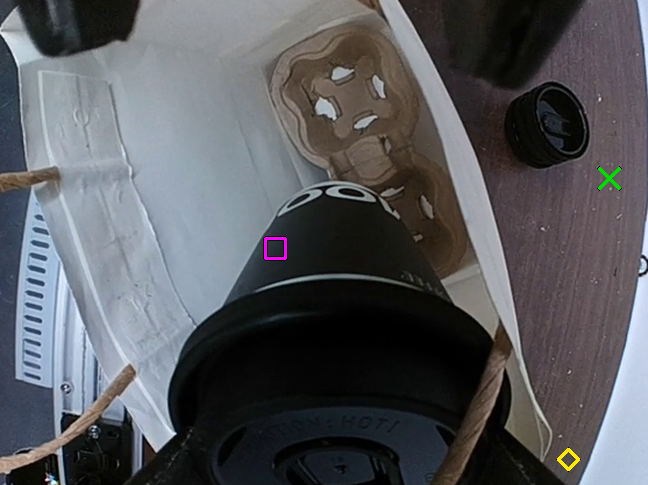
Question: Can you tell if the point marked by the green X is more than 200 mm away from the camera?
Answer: Yes.

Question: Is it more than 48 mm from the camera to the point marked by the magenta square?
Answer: Yes.

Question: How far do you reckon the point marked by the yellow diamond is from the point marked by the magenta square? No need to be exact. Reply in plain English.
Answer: About 672 mm, straight-line.

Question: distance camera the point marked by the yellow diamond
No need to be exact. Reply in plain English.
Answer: Estimated at 498 mm.

